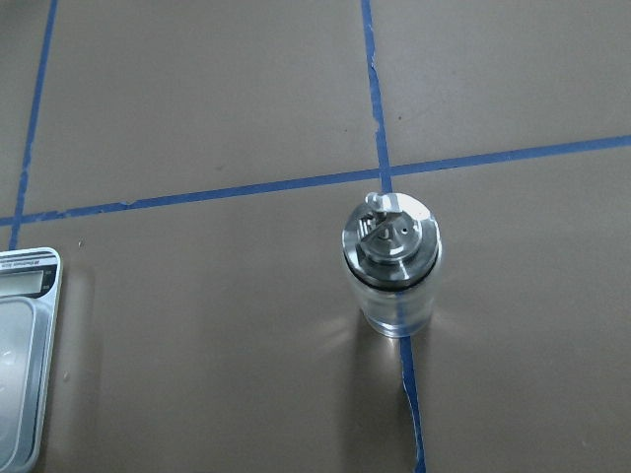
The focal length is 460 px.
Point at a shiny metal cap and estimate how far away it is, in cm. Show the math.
Position in the image: (390, 236)
Edge pixels: (369, 285), (413, 198)
Apparent size = √((413 - 369)² + (285 - 198)²) = 97 px
Real size ≈ 5.3 cm
Distance from the camera = focal length · real size / apparent size = 460 · 5.3 / 97 = 25.1 cm
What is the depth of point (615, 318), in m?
0.363
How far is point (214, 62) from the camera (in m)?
0.517
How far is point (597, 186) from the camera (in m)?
0.400
